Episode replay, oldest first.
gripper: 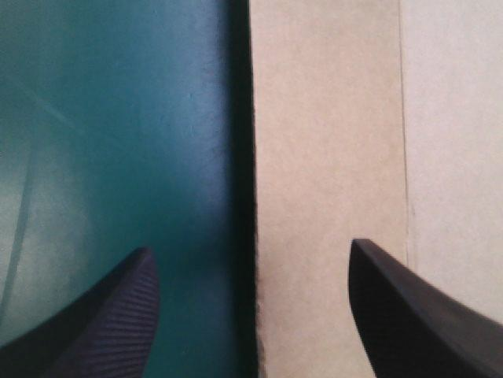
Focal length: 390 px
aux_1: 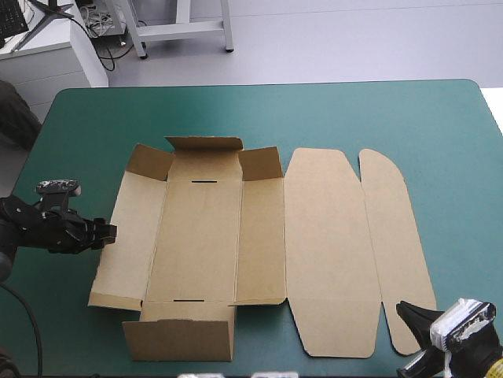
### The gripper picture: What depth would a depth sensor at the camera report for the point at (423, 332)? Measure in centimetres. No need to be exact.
around 7 cm

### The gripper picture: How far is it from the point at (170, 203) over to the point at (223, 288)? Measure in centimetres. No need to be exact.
around 5 cm

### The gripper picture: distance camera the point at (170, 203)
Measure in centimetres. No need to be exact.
around 20 cm

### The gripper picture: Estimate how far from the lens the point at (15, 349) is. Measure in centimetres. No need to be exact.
around 7 cm

